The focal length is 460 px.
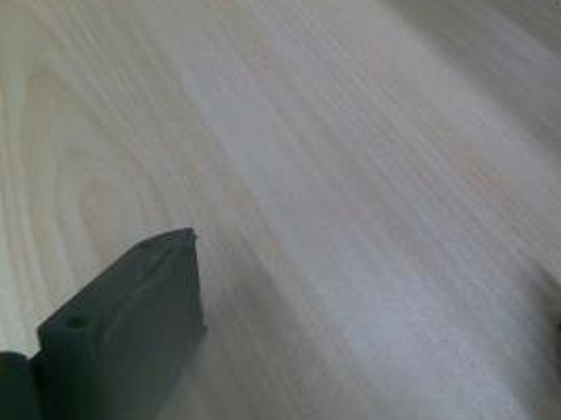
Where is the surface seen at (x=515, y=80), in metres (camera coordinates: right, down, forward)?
(0.070, -0.039, 0.128)

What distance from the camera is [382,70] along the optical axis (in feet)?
0.449

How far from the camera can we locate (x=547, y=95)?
0.124 metres

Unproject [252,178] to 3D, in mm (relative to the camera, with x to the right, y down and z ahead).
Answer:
(-7, -8, 122)

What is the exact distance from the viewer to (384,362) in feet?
0.307

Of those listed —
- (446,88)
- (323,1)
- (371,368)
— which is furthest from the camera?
(323,1)

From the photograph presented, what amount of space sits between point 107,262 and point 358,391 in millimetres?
66

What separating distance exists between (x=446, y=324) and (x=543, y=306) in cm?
2.2

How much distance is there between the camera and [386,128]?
0.125 m

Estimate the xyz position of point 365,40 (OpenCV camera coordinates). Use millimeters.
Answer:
(27, -54, 144)

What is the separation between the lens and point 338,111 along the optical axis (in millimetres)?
130

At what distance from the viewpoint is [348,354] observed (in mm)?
95

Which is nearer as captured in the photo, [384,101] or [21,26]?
[384,101]

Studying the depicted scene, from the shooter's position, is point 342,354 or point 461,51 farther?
point 461,51

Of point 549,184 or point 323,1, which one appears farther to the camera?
point 323,1

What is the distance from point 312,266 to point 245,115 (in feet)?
0.168

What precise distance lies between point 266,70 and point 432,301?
0.086 metres

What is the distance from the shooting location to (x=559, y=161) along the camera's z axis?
4.42 inches

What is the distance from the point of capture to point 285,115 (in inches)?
5.19

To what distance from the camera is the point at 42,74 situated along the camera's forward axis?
15.2cm

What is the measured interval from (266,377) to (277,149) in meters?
0.060

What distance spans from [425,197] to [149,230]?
0.070 metres

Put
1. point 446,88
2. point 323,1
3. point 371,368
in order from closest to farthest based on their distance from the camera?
1. point 371,368
2. point 446,88
3. point 323,1
